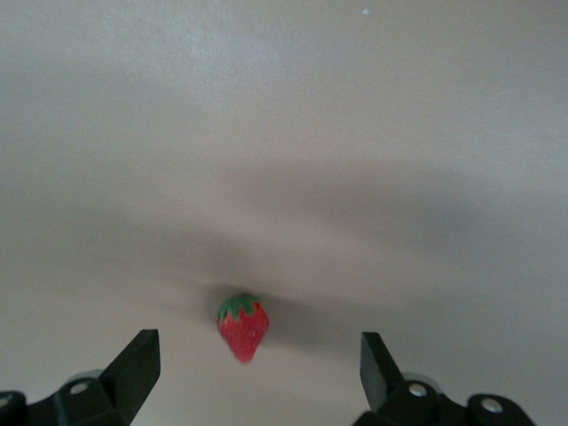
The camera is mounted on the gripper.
Query: Tell me the distance from the viewpoint to the red strawberry at pixel (241, 315).
Result: about 201 millimeters
Query: Measure the width of the red strawberry at pixel (241, 315) from the image.
Result: about 28 millimeters
